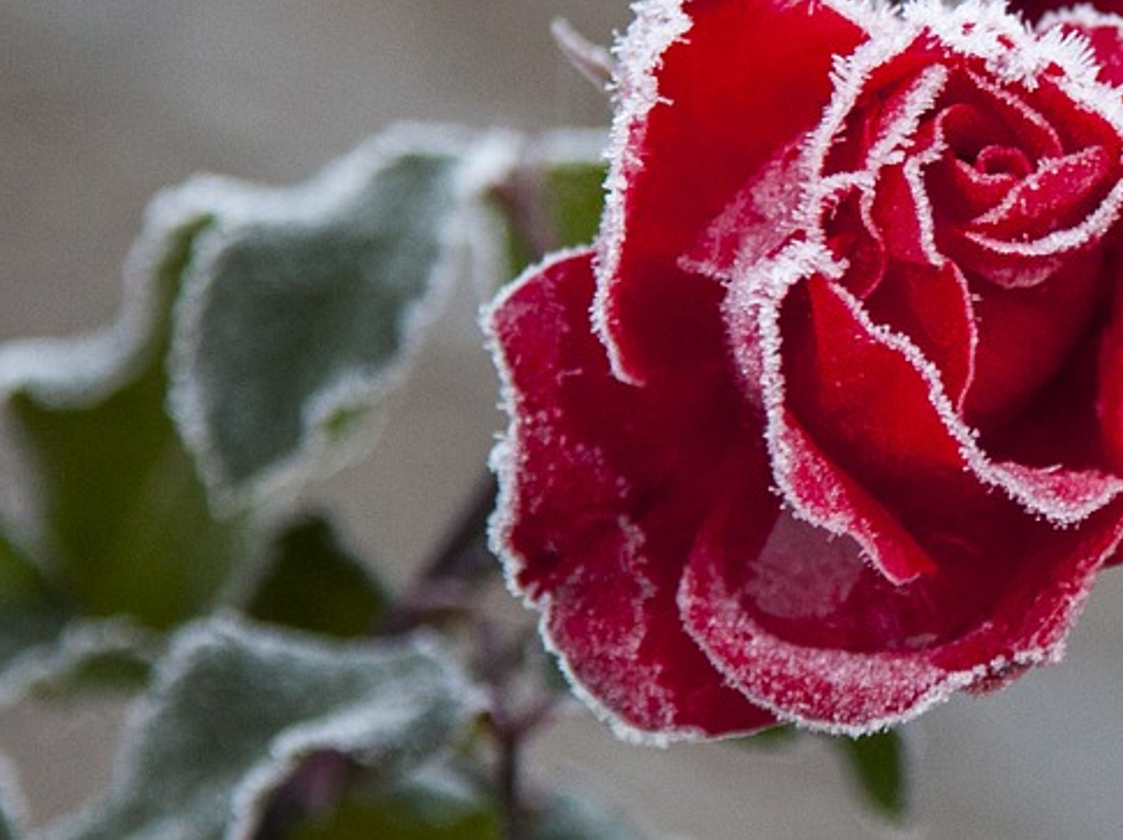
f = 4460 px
Prompt: Guess how far the rose petal near (712, 142) is from the lens. (Unit: m)
Response: Its depth is about 0.241 m.

Prompt: camera to the green leaf near (119, 450) longer than camera to the spot at pixel (614, 547)?
Response: yes

Prompt: Can you tell how far the spot at pixel (980, 540) is from the camera? (Unit: m)
Response: The spot at pixel (980, 540) sits about 0.240 m away.

Prompt: The spot at pixel (417, 244) — depth? (Unit: m)
Response: 0.310 m, roughly.

Prompt: Find the depth of the spot at pixel (867, 396). (Unit: m)
Response: Somewhere near 0.235 m.

